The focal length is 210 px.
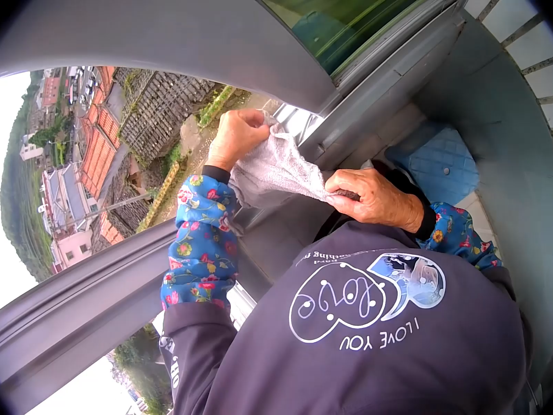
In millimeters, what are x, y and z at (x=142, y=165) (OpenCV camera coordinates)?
(-4928, -1566, 6667)

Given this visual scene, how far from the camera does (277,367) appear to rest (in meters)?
0.14

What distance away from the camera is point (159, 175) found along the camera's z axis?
24.234ft

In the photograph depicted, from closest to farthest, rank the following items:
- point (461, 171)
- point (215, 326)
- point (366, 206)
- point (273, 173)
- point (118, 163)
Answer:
point (215, 326)
point (366, 206)
point (273, 173)
point (461, 171)
point (118, 163)

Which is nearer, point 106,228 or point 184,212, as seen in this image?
point 184,212

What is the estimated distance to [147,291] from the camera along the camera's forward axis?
0.28 meters

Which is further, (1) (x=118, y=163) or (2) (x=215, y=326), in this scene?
(1) (x=118, y=163)

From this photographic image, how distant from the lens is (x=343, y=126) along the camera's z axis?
0.34m

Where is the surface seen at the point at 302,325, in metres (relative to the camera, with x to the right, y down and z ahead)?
(0.022, 0.105, 0.168)

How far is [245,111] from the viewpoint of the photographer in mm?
333

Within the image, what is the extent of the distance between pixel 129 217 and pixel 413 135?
8.42m

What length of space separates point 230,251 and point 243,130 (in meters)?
0.20

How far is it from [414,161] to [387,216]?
20.56 inches

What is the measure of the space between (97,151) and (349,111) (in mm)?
8899

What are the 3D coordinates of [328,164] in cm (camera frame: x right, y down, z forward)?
(26.2, -21.5, 104.0)

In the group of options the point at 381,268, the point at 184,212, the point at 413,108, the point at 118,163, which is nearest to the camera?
the point at 381,268

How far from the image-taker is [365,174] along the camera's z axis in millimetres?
252

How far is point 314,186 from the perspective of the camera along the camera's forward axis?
0.31m

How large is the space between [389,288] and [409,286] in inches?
0.74

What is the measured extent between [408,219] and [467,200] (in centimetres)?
96.6

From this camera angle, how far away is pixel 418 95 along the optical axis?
75.7cm

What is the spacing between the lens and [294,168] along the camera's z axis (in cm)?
32.8

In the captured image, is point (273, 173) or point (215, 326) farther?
point (273, 173)
